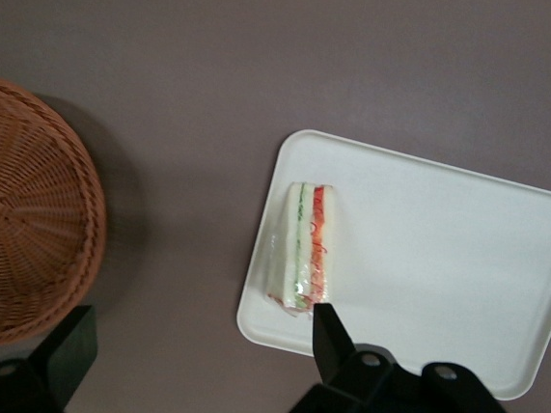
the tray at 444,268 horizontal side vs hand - right
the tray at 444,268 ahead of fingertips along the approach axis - 276mm
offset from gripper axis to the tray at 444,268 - right 245mm, then down 95mm
